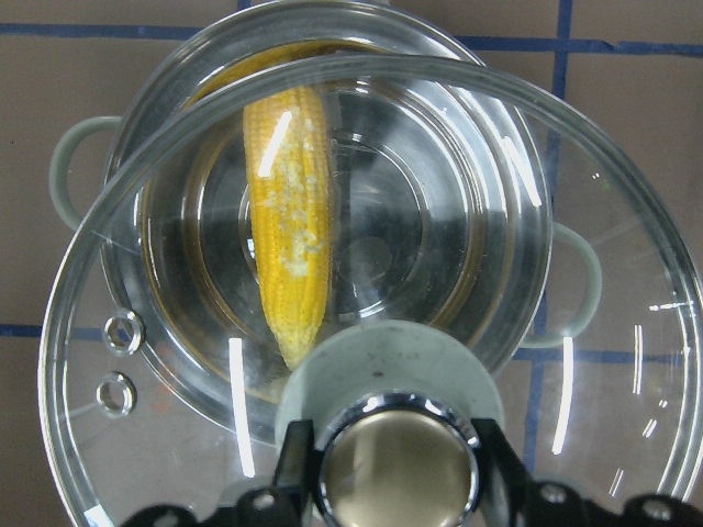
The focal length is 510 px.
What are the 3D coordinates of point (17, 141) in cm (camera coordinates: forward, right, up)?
(40.0, -26.5, 9.7)

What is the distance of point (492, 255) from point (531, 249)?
2.5 cm

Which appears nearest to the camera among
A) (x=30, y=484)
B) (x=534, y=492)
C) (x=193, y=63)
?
(x=534, y=492)

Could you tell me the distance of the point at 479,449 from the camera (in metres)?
0.140

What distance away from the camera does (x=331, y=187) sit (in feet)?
1.061

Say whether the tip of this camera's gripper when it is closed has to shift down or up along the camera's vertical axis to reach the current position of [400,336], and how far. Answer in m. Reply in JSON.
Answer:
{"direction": "up", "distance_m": 0.036}

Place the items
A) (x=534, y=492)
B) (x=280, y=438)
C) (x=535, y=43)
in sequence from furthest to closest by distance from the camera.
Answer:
(x=535, y=43) > (x=280, y=438) > (x=534, y=492)

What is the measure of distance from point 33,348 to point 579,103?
474mm

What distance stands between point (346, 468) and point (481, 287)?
18.5 cm

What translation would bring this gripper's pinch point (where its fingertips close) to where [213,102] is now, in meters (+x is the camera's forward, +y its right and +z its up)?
(0.020, -0.061, 0.114)

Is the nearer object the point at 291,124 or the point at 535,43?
the point at 291,124

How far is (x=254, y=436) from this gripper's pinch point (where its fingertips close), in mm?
149

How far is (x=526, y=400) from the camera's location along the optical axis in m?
0.410

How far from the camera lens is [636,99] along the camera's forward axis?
0.381 metres

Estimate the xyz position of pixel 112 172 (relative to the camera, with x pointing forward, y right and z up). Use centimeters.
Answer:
(27.2, -12.9, 4.8)

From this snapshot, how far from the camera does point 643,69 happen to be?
0.379 metres

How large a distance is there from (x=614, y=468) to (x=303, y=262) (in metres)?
0.307

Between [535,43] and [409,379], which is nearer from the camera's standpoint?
[409,379]

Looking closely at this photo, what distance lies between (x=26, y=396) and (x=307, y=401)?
0.383 m

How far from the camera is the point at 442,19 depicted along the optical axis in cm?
38.0

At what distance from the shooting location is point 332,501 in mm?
128

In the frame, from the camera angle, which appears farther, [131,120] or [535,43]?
[535,43]

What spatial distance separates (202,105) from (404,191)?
0.575 ft

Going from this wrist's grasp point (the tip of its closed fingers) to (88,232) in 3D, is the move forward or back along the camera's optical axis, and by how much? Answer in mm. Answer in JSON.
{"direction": "forward", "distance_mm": 20}

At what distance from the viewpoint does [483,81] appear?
0.181m

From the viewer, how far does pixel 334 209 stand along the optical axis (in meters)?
0.330

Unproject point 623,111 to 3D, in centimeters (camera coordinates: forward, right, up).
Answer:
(38.3, 20.2, 11.4)
